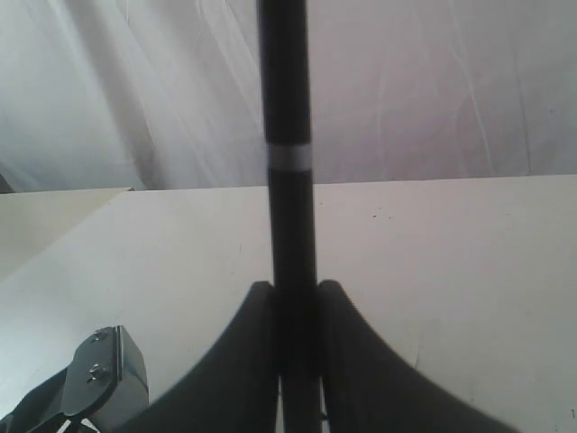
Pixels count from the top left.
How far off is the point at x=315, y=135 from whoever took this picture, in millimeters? Roughly 774 mm.
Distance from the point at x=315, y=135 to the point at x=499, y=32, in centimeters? Roughly 33.3 cm.
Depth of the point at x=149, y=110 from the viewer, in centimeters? I'd estimate 102.4 cm.
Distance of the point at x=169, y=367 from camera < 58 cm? yes
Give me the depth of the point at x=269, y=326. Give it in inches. Close to 3.8 in.
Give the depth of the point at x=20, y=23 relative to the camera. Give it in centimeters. Roughly 112.5 cm.
